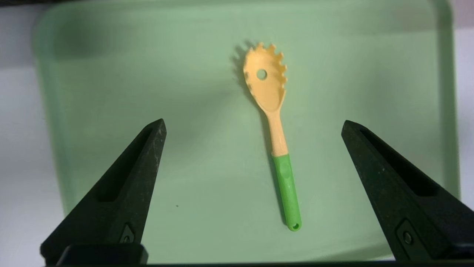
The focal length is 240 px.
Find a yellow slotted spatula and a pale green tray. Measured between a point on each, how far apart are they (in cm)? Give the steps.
Yellow slotted spatula: pixel (278, 137), depth ≈ 21.7 cm
Pale green tray: pixel (111, 92), depth ≈ 20.7 cm
Gap in the image plane ≈ 15.2 cm
Depth gap = 21.7 - 20.7 = 1.0 cm
Total distance = sqrt(gap in the image plane^2 + depth gap^2) = sqrt(15.2^2 + 1.0^2) = 15.2 cm
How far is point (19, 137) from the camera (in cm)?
19.9
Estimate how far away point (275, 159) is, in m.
0.220
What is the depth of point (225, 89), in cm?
22.2
